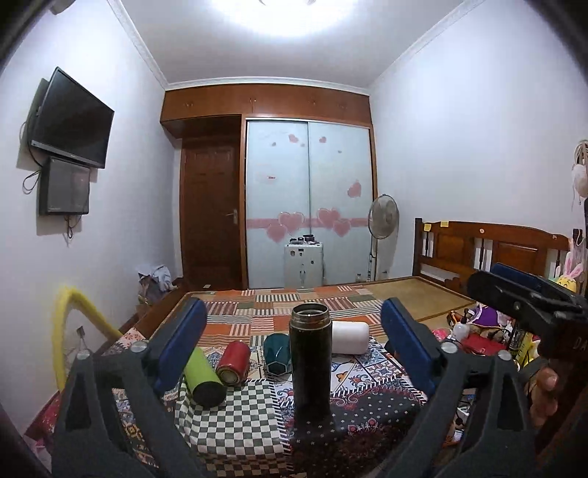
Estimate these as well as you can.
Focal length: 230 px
Need the camera-distance difference: point x=207, y=226 minus point x=159, y=204. (in m) Answer in JSON.

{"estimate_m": 0.55}

What's the distance to point x=238, y=315 from the camera position in m? Answer in JSON.

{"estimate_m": 1.17}

I'm wondering how far point x=207, y=226 is from point x=159, y=204. (in m) Answer in JSON.

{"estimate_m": 0.74}

the depth at point x=435, y=160 in m? Answer in JSON.

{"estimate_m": 1.48}

